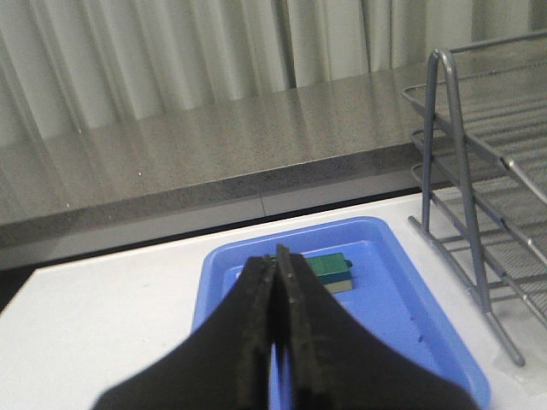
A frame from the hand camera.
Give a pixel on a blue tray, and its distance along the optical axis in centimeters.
(402, 307), 46.9 centimeters
